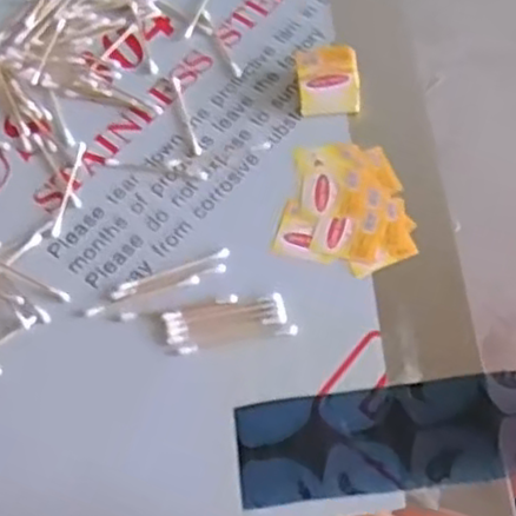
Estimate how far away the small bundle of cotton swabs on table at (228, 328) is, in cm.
49.8
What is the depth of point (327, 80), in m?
0.566
